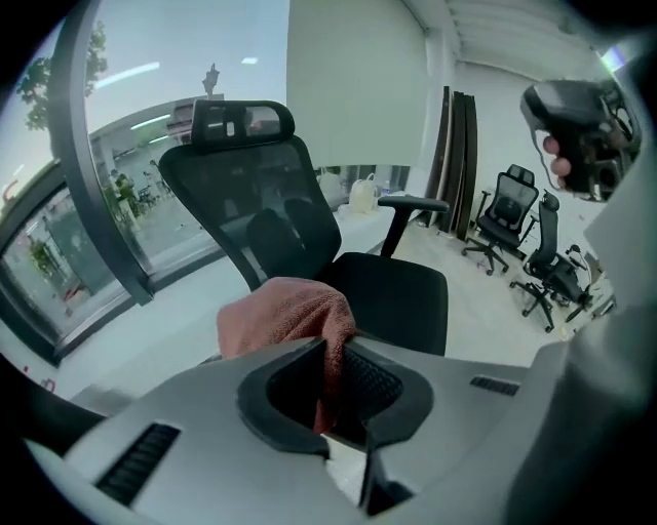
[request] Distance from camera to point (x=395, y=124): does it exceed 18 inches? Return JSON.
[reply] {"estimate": true}
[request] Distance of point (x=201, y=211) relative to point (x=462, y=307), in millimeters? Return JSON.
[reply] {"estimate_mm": 1586}
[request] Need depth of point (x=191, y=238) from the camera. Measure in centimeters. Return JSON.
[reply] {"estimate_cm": 63.3}
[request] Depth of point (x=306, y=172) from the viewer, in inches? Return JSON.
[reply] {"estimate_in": 22.8}
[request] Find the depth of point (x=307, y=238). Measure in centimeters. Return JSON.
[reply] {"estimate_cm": 54.9}
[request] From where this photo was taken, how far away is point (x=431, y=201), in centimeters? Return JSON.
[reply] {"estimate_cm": 43.0}
